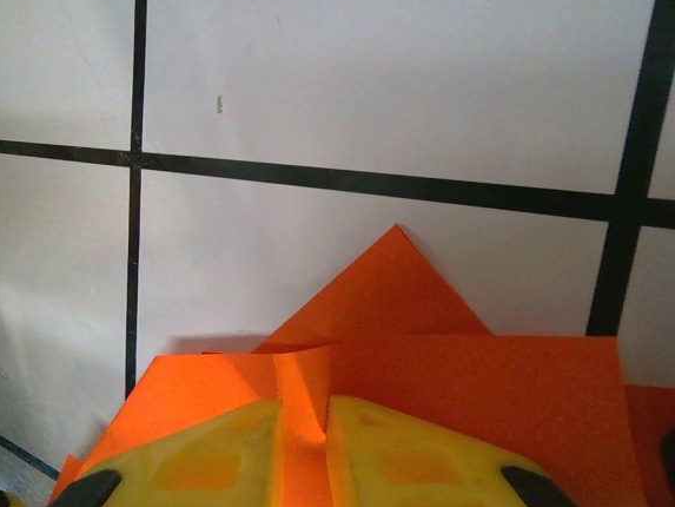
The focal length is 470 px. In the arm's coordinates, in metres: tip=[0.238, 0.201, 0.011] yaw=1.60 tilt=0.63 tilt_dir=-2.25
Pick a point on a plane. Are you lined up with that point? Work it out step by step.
Plane: at (392, 316)
Spot straight below the gripper: (307, 422)
Gap right in the image ≈ 0.018 m
Gap up in the image ≈ 0.022 m
Image right, in the arm's axes = (cos(yaw), sin(yaw)) = (cos(1.60), sin(1.60)) = (-0.029, 1.000)
Image up, in the arm's axes = (-sin(yaw), cos(yaw)) = (-1.000, -0.029)
Move = gap right × image right + gap up × image up = 0.018 × (-0.029, 1.000) + 0.022 × (-1.000, -0.029) = (-0.023, 0.017) m
New position = tip + move = (0.238, 0.201) + (-0.023, 0.017) = (0.215, 0.218) m
Distance to move = √((-0.023)² + 0.017²) = 0.029 m
Lined up (within 0.02 m)? 0.029 ≥ 0.02, so no
